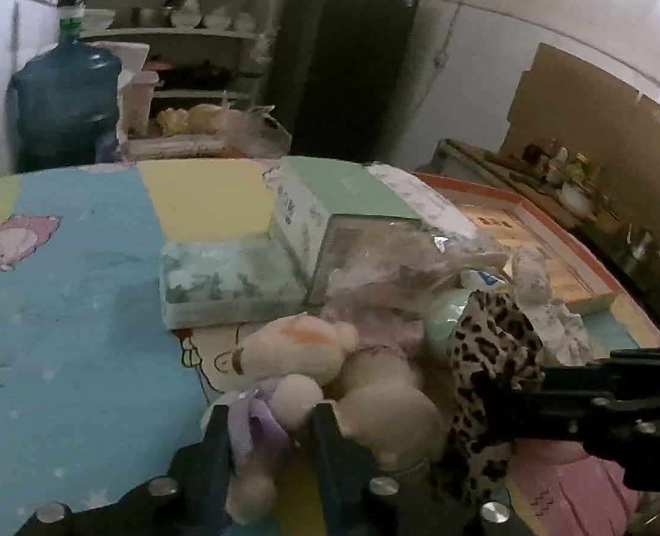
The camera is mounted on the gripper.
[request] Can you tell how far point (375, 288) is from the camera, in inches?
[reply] roughly 6.8 in
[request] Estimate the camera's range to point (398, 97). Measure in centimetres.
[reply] roughly 215.5 cm
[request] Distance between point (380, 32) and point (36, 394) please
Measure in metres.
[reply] roughly 2.107 m
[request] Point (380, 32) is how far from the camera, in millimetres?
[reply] roughly 1701 mm
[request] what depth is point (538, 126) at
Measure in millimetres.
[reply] roughly 1460 mm
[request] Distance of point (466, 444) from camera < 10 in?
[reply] yep
